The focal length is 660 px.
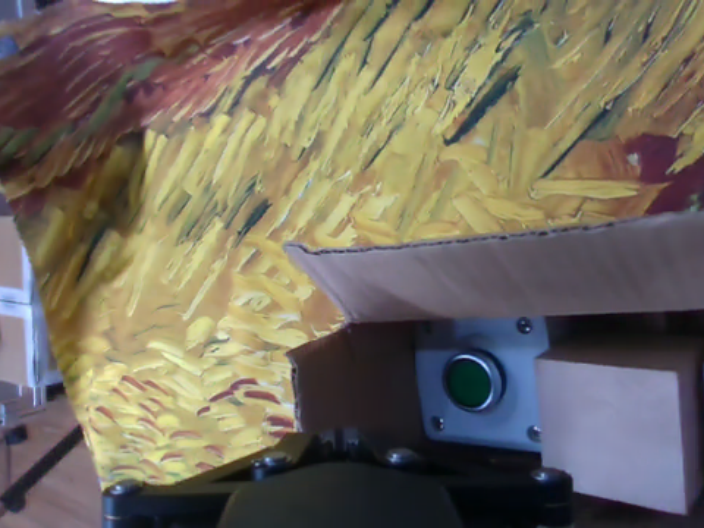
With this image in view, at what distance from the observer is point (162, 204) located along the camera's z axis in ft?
1.84

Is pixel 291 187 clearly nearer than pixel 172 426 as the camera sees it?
Yes

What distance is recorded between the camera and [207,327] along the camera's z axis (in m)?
0.55

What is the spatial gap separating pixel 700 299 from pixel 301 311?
314 millimetres

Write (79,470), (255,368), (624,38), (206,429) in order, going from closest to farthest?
1. (624,38)
2. (255,368)
3. (206,429)
4. (79,470)

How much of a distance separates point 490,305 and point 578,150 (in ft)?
0.54

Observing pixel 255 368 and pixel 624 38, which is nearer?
pixel 624 38

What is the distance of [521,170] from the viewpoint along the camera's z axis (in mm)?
390

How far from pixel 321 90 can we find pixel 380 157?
6.8cm

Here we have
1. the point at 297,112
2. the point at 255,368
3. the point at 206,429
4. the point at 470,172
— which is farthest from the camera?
the point at 206,429

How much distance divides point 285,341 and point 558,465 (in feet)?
0.83

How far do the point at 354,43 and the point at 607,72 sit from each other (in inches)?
6.60

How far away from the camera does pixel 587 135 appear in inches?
14.49

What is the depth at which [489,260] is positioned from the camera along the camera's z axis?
219 mm

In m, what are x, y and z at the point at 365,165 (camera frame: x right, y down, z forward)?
(0.009, -0.067, 0.448)

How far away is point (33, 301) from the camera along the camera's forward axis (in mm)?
1469

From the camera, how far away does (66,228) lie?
0.56 m

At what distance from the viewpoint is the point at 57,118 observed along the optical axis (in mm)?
522

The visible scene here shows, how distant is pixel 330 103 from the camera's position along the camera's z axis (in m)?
0.46

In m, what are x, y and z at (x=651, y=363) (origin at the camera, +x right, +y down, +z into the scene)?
(0.122, 0.040, 0.273)

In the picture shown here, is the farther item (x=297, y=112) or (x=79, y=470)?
(x=79, y=470)

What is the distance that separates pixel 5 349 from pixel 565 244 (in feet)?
5.43

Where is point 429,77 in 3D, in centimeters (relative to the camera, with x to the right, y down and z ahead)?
(4.9, -11.8, 41.8)
